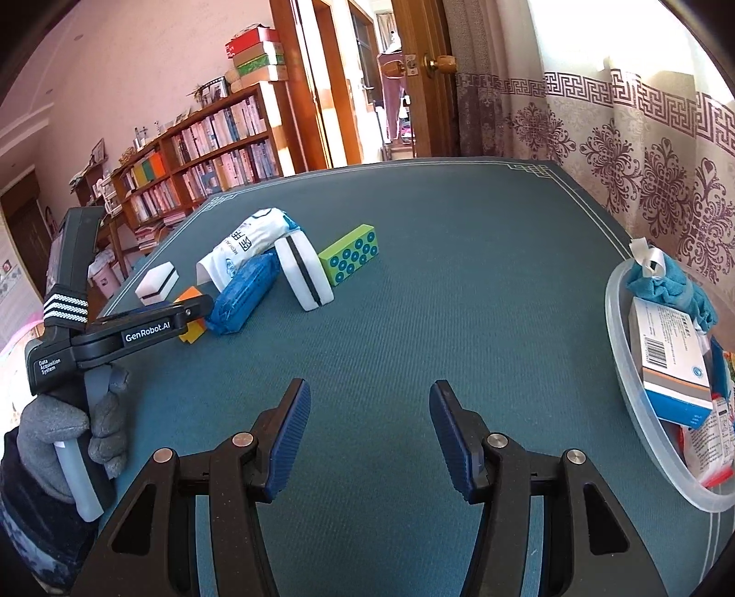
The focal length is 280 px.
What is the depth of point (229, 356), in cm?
20.6
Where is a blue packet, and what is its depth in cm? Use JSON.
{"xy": [256, 276], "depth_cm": 23.9}
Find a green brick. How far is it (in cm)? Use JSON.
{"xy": [363, 237], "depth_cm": 24.7}
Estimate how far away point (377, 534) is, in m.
0.106
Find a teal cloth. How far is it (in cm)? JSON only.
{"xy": [371, 517], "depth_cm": 11.3}
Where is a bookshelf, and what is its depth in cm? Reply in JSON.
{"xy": [161, 183], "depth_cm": 138.4}
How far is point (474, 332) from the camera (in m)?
0.184
